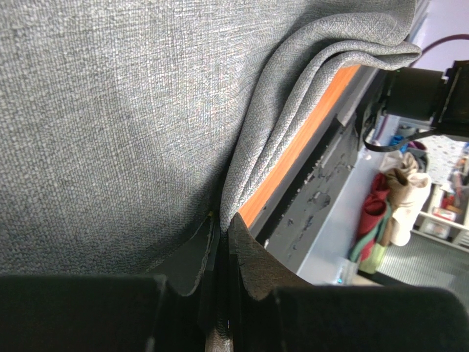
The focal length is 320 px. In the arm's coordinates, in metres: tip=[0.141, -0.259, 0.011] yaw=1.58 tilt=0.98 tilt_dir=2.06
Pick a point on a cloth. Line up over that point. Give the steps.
Cloth: pixel (88, 103)
Going straight down, the gripper lands at: (222, 219)
Offset right in the image ≈ -0.056 m
Offset up in the image ≈ 0.066 m
Image right, in the arm's axes = (cos(yaw), sin(yaw)) = (cos(1.58), sin(1.58)) = (-0.009, 1.000)
Image up, in the arm's axes = (-sin(yaw), cos(yaw)) = (-1.000, -0.009)
Move = offset right × image right + offset up × image up = -0.056 × (-0.009, 1.000) + 0.066 × (-1.000, -0.009) = (-0.065, -0.057) m
Goal = tip + move = (0.141, -0.259) + (-0.065, -0.057) = (0.076, -0.316) m
Length of the move = √((-0.065)² + (-0.057)²) = 0.086 m
Already lined up (within 0.02 m)? 0.086 ≥ 0.02, so no
